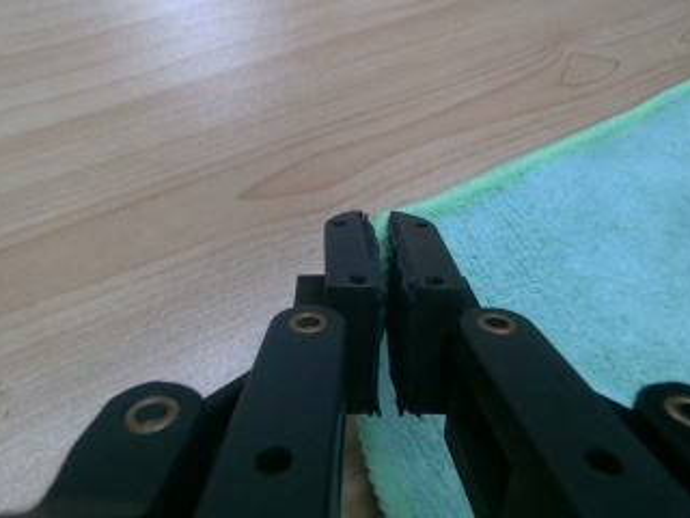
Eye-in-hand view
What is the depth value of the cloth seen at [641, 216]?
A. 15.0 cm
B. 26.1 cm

A.

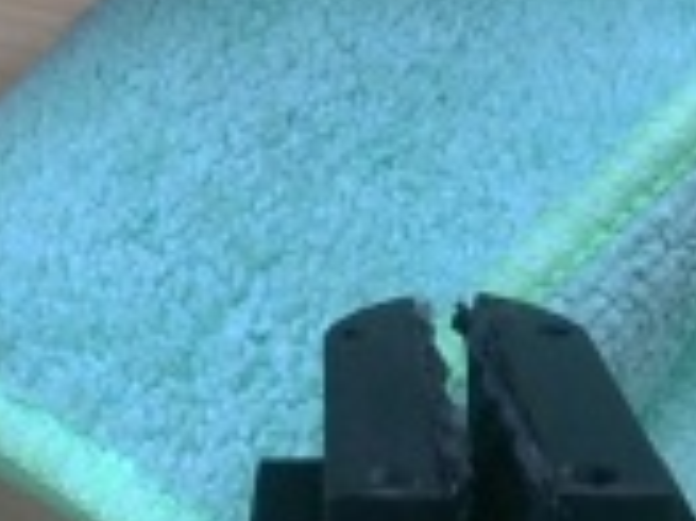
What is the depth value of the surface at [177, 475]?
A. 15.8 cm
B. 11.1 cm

B.

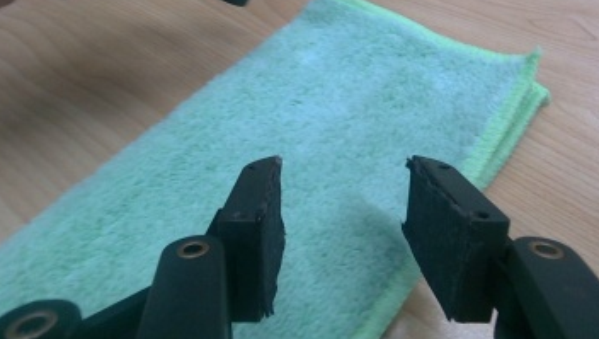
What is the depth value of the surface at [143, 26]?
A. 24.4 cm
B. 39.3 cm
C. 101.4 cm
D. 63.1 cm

A.

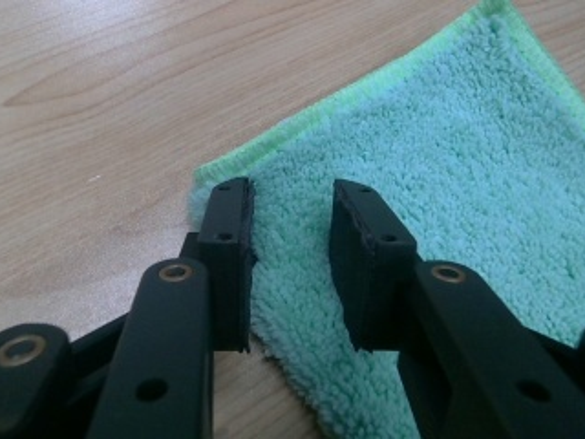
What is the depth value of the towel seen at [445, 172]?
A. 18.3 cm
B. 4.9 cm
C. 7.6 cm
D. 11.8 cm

D.

